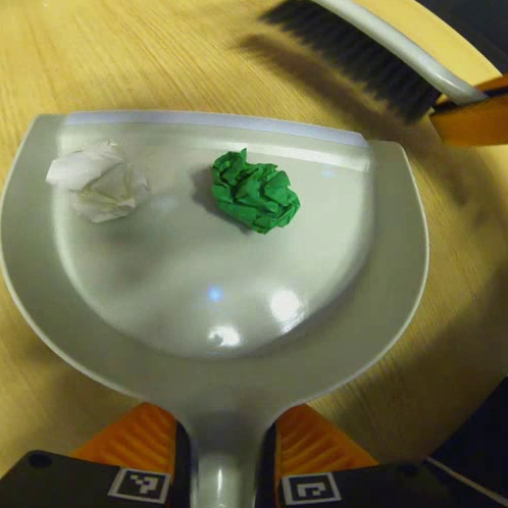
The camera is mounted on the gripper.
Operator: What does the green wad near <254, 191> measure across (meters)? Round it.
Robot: 0.05
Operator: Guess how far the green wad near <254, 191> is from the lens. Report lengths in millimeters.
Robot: 149
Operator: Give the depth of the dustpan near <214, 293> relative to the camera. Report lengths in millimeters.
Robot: 158
